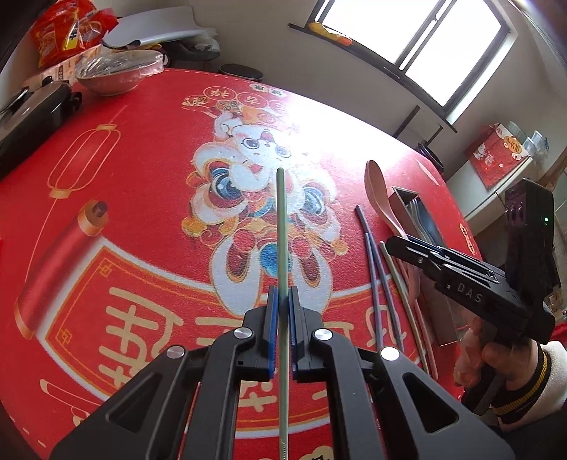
What is the depth value of the spot at x=327, y=121 (millimeters)? Answer in JSON. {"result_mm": 475}
Distance between the spot at x=364, y=102 and the spot at x=180, y=120 please
Give it in millimeters. Answer in JSON. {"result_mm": 1325}
Kindly provide the distance between the spot at x=218, y=297 and the spot at x=226, y=279. Give it in millimeters. Answer in JSON. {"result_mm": 19}
